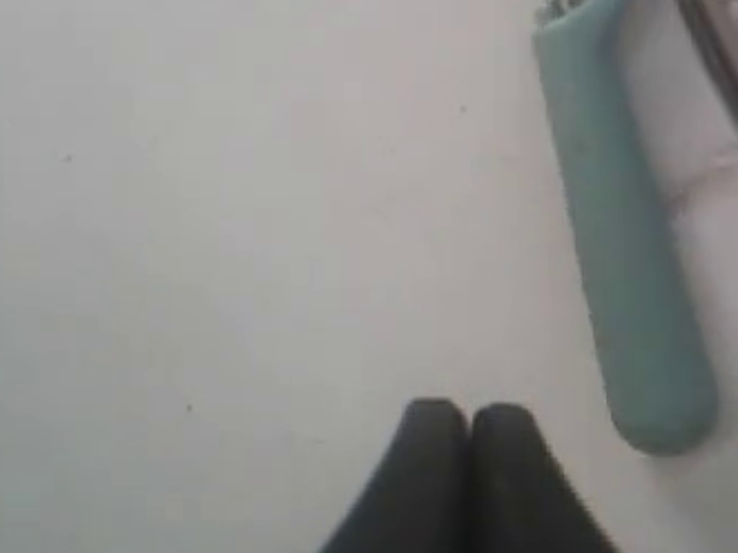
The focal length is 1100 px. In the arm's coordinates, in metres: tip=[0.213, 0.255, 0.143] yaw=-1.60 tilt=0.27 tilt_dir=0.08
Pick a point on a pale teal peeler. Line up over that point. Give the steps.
Pale teal peeler: pixel (658, 377)
Going straight down, the gripper lands at: (479, 289)
Offset right in the image ≈ 0.038 m
Offset up in the image ≈ -0.014 m
Image right, in the arm's axes = (cos(yaw), sin(yaw)) = (cos(-1.60), sin(-1.60)) = (-0.029, -1.000)
Image up, in the arm's axes = (-sin(yaw), cos(yaw)) = (1.000, -0.029)
Move = offset right × image right + offset up × image up = 0.038 × (-0.029, -1.000) + (-0.014) × (1.000, -0.029) = (-0.015, -0.038) m
Goal = tip + move = (0.213, 0.255) + (-0.015, -0.038) = (0.198, 0.217) m
Distance to move = √((-0.015)² + (-0.038)²) = 0.041 m
Lined up before moving (within 0.02 m)? 0.041 ≥ 0.02, so no
